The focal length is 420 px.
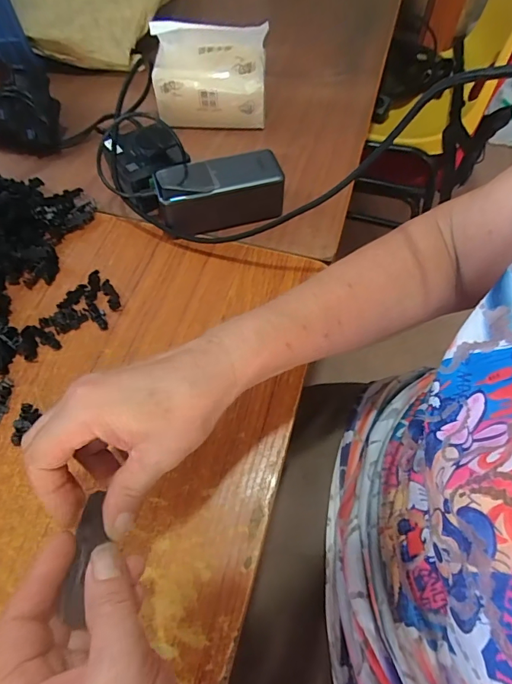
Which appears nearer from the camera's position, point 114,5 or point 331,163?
point 331,163

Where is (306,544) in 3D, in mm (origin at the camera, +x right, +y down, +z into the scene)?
(49, 198, 407)

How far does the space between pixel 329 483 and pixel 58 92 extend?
617mm

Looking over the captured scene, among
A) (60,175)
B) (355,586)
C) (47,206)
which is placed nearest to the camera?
(355,586)

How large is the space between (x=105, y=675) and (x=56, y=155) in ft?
1.764

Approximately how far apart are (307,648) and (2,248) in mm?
461

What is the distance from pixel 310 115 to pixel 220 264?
277 millimetres

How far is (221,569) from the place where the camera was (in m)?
0.299

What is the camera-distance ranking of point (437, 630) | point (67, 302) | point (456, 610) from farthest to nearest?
point (67, 302), point (437, 630), point (456, 610)

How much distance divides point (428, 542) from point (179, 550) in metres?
0.172

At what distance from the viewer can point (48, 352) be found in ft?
1.271

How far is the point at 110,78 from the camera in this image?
624 millimetres

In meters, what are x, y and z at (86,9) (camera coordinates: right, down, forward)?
(-0.231, -0.454, 0.585)

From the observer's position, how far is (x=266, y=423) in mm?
353

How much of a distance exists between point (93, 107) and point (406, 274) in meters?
0.527

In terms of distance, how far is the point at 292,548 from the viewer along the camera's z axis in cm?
40.5

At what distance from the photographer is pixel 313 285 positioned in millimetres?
295

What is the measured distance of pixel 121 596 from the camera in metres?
0.209

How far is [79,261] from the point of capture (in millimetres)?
443

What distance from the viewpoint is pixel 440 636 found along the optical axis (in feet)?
0.805

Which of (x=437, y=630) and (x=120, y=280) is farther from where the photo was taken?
(x=120, y=280)

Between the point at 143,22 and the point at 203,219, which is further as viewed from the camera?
the point at 143,22

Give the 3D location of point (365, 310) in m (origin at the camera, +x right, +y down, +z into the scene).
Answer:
(0.078, -0.022, 0.296)
